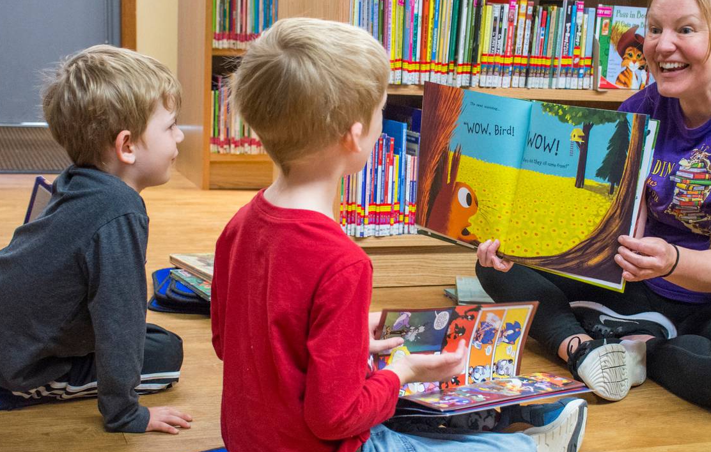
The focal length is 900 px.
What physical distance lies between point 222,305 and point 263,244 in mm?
178

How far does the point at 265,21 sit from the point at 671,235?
220 centimetres

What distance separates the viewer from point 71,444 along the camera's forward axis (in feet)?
4.64

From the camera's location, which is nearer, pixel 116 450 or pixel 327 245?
pixel 327 245

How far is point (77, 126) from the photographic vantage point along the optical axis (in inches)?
54.9

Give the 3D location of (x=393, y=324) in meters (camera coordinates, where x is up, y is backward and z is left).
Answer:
(-0.15, -1.37, -0.06)

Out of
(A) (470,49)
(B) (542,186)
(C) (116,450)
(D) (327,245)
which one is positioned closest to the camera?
(D) (327,245)

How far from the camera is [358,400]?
1.05 metres

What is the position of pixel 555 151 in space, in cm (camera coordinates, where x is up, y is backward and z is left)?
(14, -164, -37)

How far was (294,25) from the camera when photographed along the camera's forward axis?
1.05 m

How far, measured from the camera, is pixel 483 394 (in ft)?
4.33

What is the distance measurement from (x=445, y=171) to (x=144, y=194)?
1.90 meters

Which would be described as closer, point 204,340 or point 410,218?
point 204,340

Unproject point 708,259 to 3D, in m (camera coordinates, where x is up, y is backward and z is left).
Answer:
(-0.06, -1.59, -0.63)

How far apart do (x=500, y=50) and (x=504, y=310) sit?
1.03 metres

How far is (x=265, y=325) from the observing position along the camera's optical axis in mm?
1075

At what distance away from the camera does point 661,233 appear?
1815mm

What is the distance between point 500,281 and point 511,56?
0.70m

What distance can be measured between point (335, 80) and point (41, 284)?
2.11 feet

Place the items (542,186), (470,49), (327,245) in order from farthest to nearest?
(470,49), (542,186), (327,245)

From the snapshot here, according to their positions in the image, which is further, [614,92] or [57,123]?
[614,92]

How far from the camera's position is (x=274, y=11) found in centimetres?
356

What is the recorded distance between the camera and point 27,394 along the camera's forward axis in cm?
154
